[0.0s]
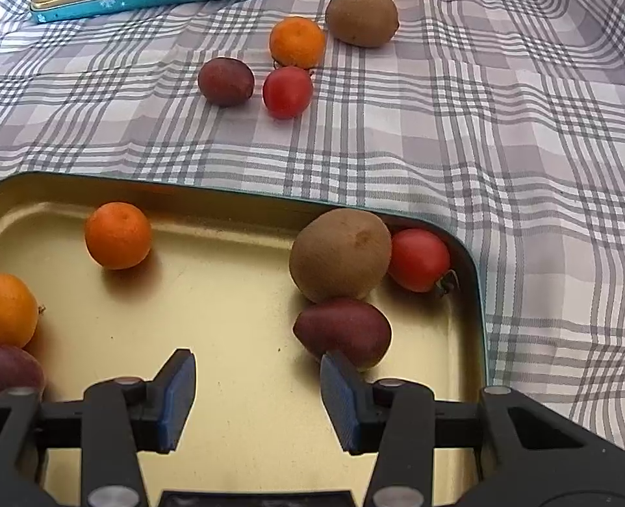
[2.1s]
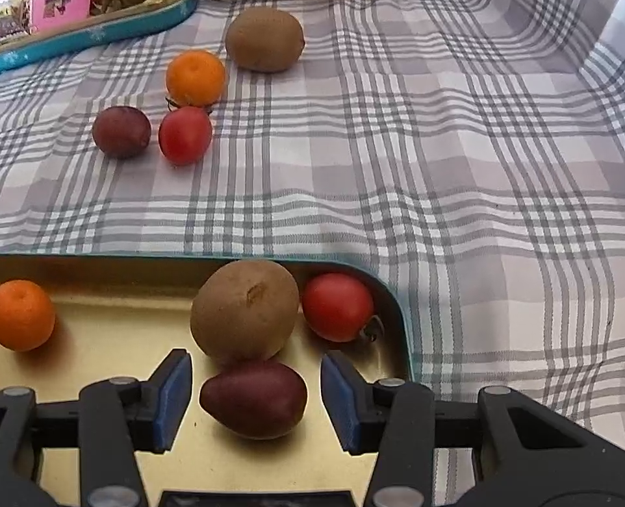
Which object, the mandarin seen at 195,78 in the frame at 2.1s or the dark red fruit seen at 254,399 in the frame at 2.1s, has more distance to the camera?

The mandarin

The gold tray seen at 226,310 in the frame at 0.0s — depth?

Around 10.2 inches

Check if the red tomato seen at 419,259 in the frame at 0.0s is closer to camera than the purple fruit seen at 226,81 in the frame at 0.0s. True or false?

True

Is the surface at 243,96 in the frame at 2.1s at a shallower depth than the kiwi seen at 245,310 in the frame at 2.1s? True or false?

False

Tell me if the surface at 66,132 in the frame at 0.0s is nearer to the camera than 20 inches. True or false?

True

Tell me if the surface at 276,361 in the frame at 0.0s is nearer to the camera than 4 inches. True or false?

False

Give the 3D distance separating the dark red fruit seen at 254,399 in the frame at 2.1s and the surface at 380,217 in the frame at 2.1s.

Around 4.8 inches

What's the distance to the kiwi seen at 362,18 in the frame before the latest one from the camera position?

Around 13.8 inches

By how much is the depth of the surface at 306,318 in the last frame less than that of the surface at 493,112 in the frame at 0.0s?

3.5 inches

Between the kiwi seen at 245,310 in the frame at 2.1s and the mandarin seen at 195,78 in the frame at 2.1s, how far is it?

Around 7.4 inches

